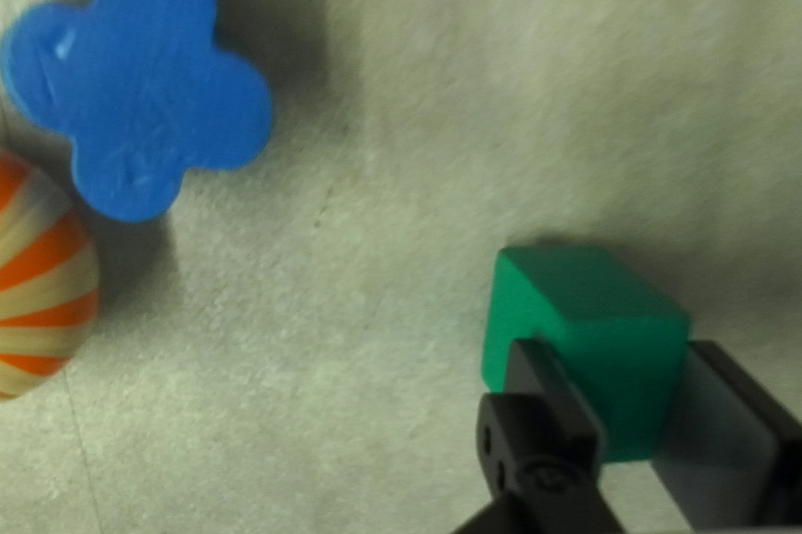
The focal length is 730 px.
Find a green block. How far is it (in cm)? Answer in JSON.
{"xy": [571, 300], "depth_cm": 15.4}
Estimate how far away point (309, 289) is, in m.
0.185
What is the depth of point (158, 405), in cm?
19.6
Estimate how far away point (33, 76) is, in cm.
11.5
